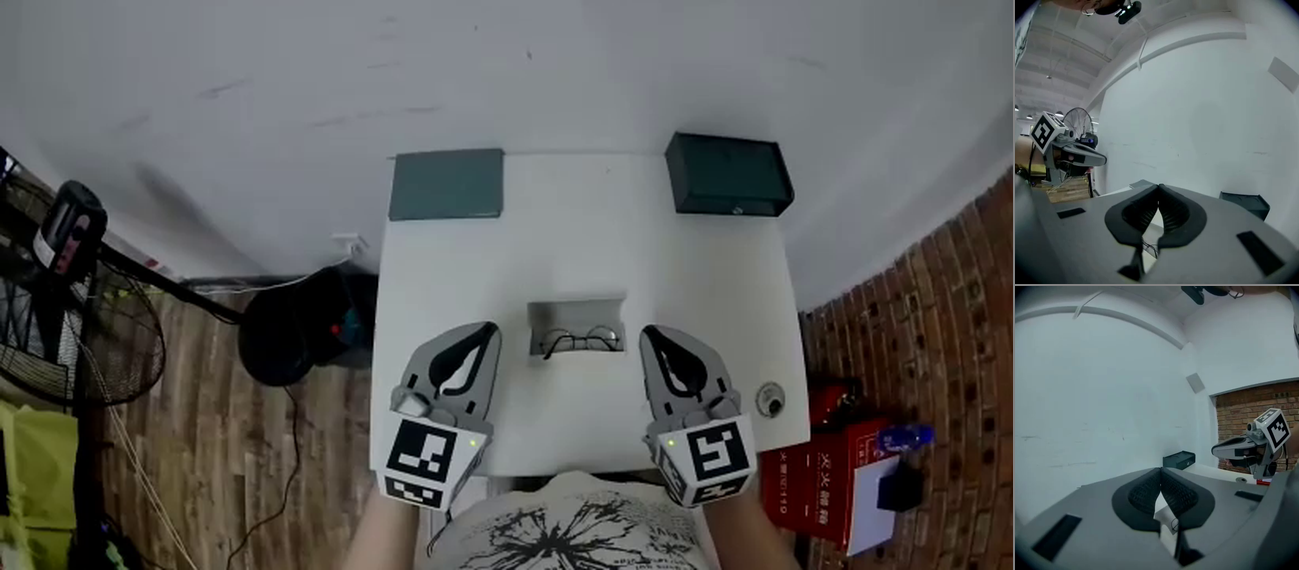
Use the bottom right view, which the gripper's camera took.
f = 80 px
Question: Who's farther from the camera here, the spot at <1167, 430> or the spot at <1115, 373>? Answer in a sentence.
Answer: Comparing the spot at <1167, 430> with the spot at <1115, 373>, the object at greater depth is the spot at <1167, 430>.

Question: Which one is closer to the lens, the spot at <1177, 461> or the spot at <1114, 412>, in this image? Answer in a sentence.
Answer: Checking the spot at <1177, 461> against the spot at <1114, 412>, the one with less depth is the spot at <1114, 412>.

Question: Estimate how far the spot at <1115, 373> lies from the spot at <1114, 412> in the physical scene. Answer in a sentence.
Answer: The spot at <1115, 373> lies at a distance from the spot at <1114, 412> of about 264 millimeters.

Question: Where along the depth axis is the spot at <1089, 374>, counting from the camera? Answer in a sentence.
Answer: The distance between the lens and the spot at <1089, 374> is 375 millimeters.

